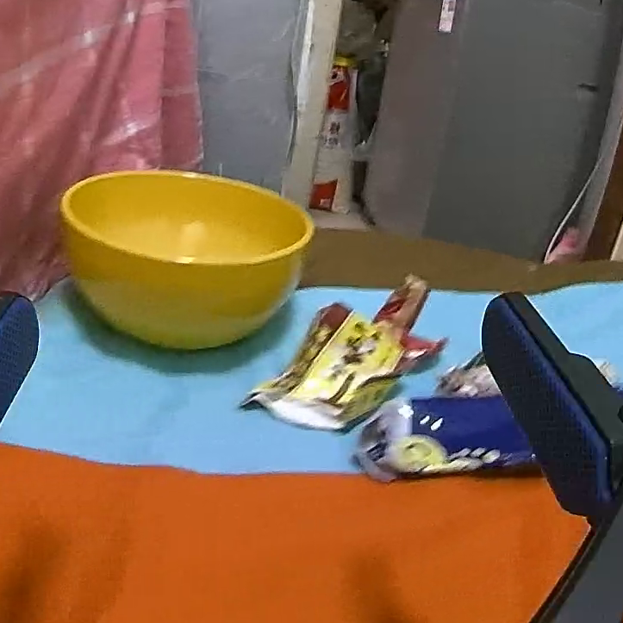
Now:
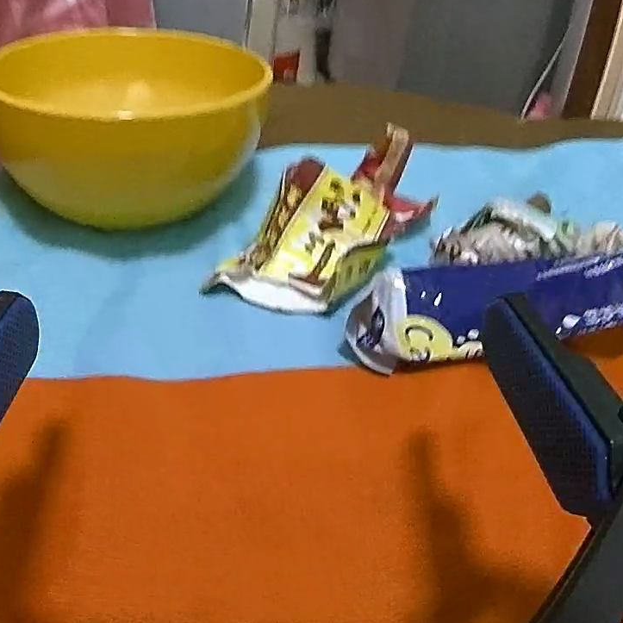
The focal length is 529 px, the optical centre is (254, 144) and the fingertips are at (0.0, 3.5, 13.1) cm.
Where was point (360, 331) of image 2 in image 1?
[369, 446]
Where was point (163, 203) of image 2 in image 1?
[211, 331]
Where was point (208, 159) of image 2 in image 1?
[253, 298]
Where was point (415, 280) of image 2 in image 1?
[421, 407]
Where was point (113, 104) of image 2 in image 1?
[171, 240]
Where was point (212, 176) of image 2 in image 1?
[255, 312]
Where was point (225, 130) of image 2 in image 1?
[269, 277]
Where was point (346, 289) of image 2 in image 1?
[361, 412]
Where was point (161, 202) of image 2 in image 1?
[210, 329]
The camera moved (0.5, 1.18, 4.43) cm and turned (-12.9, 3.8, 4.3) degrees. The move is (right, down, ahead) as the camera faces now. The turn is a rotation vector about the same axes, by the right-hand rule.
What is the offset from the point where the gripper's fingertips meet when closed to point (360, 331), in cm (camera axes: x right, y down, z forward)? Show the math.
Same point in image 1: (369, 446)
Lens distortion: too large to triangulate
Estimated depth ~ 17.0 cm
Right of the camera ~ 3.6 cm
Down from the camera ~ 6.4 cm
Offset = (right, down, depth) - fingertips = (3.6, 6.4, 17.0) - (0.0, 3.5, 13.1) = (3.6, 2.9, 3.9) cm
If I closed now, would that point be between the fingertips? no
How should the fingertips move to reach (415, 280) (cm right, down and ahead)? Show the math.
Same point in image 1: (421, 407)
Lens distortion: too large to triangulate
Estimated depth ~ 18.1 cm
Right of the camera ~ 5.9 cm
Down from the camera ~ 4.9 cm
Offset = (right, down, depth) - fingertips = (5.9, 4.9, 18.1) - (0.0, 3.5, 13.1) = (5.9, 1.4, 5.0) cm
If I closed now, would that point be between the fingertips? no
